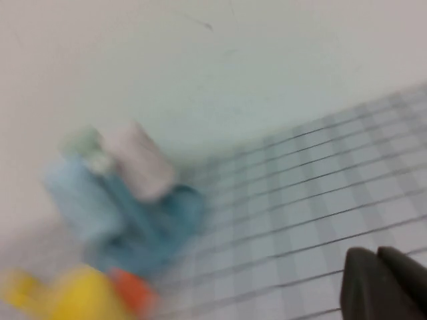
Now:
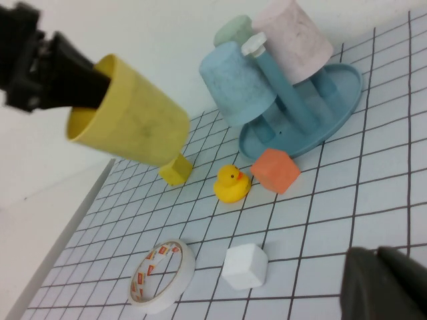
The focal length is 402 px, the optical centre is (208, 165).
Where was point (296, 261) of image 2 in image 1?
out of view
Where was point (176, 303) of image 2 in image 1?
out of view
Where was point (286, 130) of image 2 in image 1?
[130, 245]
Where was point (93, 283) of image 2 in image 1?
out of view
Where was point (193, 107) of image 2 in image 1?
[39, 211]
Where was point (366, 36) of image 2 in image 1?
[207, 163]
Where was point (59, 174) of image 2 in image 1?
out of view
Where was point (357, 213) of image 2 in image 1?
out of view
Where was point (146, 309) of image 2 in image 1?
out of view
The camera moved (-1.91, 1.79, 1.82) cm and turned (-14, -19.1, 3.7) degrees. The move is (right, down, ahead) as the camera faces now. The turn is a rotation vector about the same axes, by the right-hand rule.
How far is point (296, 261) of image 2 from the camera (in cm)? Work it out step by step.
Same point in image 1: out of view, so can't triangulate
Estimated depth ≈ 36.3 cm
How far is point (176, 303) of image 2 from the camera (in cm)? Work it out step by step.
Same point in image 1: out of view, so can't triangulate
Estimated depth ≈ 43.2 cm
